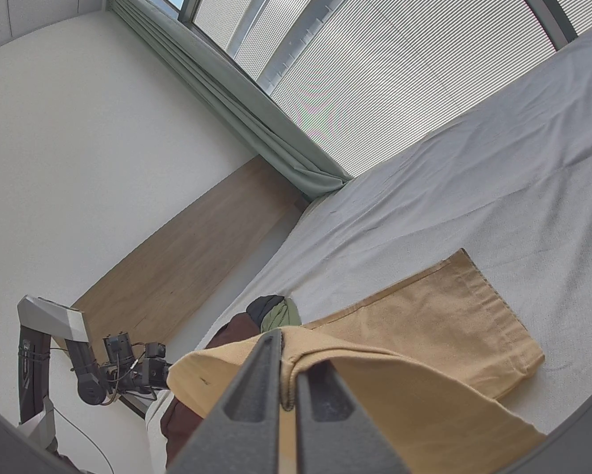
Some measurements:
How far does the camera sit from pixel <250, 181>, in metres?
Answer:
1.338
am i right that pixel <311, 248> is further from camera than pixel <442, 366>
Answer:
yes
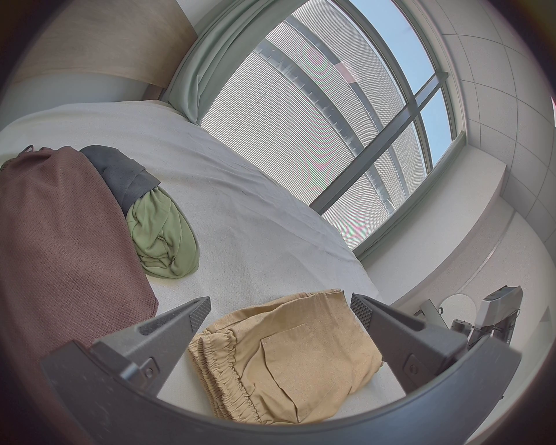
How far does the camera sit from pixel <255, 156>, in metres?
Answer:
1.128
am i right that pixel <241, 355> is further from camera than pixel <289, 148>
Answer:
no
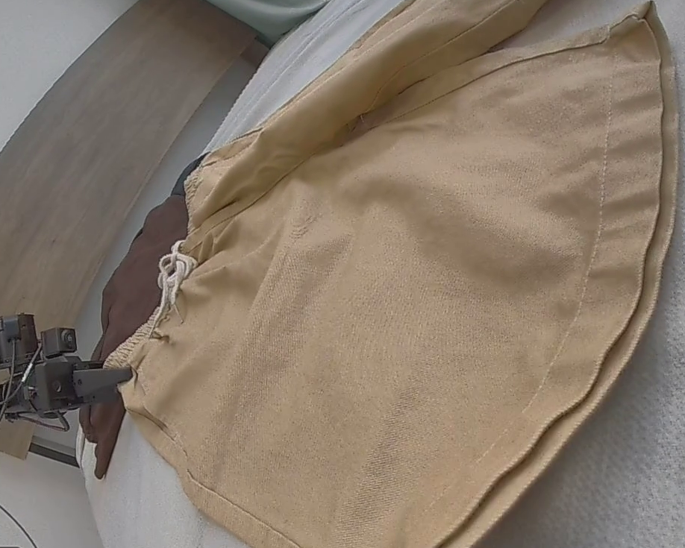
How far does the camera sit from pixel <156, 144>, in metres?
Answer:
1.093
am i right that pixel <459, 397> is further from camera than pixel <261, 454>
Answer:
no
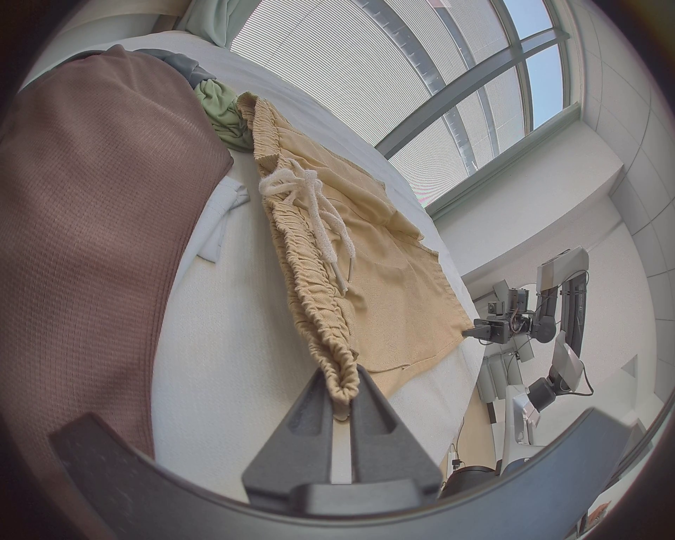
How far does the camera sit from pixel <222, 224>, in metres?
Answer:
0.122
am i right that pixel <318, 130> is further from camera than pixel <453, 173>
Answer:
no
